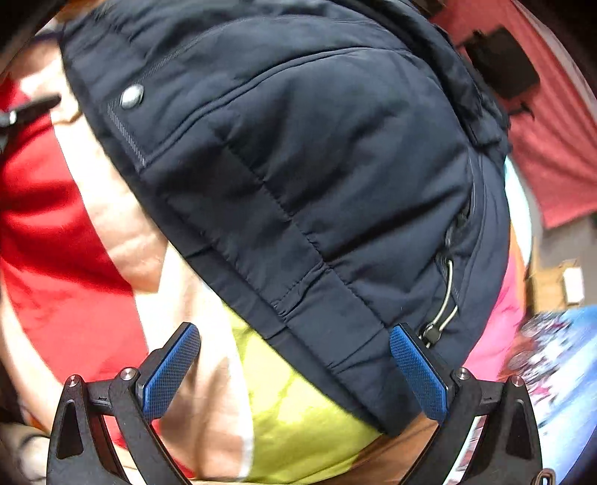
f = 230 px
Compute the depth of the surface at (475, 246) in camera coordinates. Use cm. Tell me briefly.
Approximately 15 cm.
depth of the surface at (416, 196)
Use cm. Tell me briefly.
Its depth is about 12 cm.
Any idea how far the surface at (416, 196) is from the surface at (342, 179)? Use cm. Tell me briefly.
I'd say 5 cm.
Give an estimate of the distance between the surface at (376, 95) and the surface at (180, 88). Use cm. Tell me briefly.
About 11 cm.
how far is the surface at (254, 305) from the surface at (168, 260) in real life
Use cm. Tell me briefly.
Just about 5 cm.
camera to the surface at (376, 95) distance pls
Use cm. Tell me briefly.
About 10 cm from the camera.
